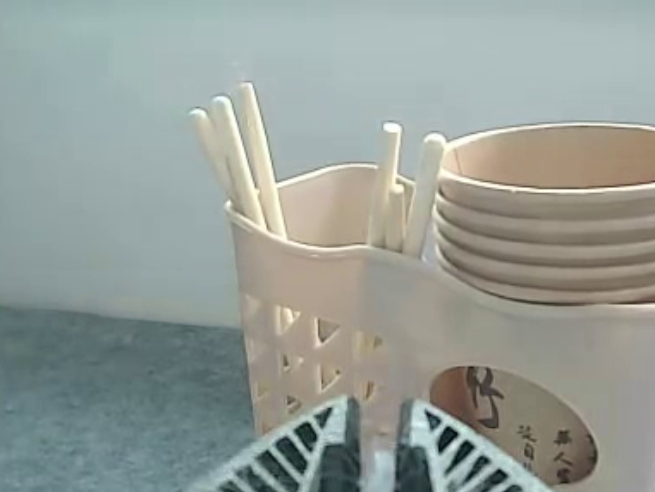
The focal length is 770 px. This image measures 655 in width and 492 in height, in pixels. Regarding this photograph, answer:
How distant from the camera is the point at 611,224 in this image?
16.8 centimetres

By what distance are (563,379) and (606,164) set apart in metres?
0.074

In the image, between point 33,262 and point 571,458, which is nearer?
point 571,458

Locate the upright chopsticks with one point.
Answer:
[236, 141]

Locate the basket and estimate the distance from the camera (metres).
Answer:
(353,324), 0.224 metres

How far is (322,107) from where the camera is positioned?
475 millimetres

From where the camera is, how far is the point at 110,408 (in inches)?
17.63

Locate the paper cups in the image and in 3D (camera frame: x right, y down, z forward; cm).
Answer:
(583, 202), at (5.7, -1.0, 16.7)

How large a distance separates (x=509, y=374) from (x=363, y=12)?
0.300 metres

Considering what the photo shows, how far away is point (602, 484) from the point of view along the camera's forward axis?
187 millimetres

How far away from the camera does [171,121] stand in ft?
1.673

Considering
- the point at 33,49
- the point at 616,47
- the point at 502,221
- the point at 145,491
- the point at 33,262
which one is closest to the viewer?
the point at 502,221

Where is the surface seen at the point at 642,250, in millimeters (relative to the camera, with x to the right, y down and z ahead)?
(71, 1, 169)

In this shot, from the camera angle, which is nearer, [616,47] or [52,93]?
[616,47]

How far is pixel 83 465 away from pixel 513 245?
0.294 meters

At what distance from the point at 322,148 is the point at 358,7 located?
0.283 ft

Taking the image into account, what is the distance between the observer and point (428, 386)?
211mm

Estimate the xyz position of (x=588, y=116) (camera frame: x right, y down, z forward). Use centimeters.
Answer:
(14.7, -7.3, 42.6)

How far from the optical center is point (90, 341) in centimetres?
53.1

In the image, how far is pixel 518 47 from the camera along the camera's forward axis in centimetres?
42.6
